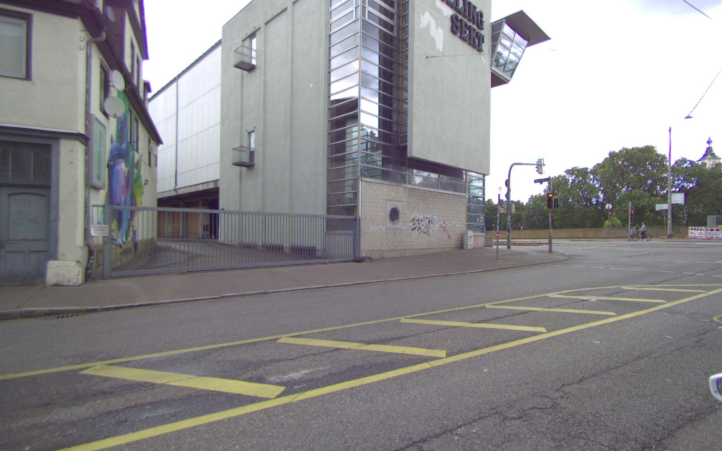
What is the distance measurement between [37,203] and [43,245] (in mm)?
999

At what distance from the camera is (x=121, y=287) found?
904 centimetres

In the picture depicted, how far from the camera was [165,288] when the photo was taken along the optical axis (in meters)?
9.03

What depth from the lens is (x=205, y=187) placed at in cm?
3462

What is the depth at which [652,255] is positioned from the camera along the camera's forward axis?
16746 millimetres

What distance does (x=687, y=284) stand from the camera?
9255mm

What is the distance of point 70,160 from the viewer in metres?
9.43

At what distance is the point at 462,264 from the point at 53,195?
43.4 feet

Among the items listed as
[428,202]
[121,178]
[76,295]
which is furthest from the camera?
[428,202]

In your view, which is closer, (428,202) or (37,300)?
(37,300)

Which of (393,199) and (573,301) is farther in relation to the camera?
(393,199)

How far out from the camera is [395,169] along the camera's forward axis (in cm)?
1933

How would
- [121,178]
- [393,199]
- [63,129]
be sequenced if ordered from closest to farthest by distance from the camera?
[63,129], [121,178], [393,199]

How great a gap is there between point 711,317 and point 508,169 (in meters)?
21.4

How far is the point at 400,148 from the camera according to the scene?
1983cm

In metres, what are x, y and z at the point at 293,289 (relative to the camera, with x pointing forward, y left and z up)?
(9.30, 1.66, -1.52)

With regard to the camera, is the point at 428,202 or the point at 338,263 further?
the point at 428,202

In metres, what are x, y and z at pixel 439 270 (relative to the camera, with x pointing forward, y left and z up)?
(13.02, -2.72, -1.51)

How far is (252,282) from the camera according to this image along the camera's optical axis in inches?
398

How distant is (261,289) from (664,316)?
8116 mm

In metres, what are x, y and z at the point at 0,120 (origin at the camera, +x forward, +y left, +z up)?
(8.81, 8.36, 2.34)

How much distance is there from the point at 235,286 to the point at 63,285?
156 inches

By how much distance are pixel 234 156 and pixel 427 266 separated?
1709 centimetres
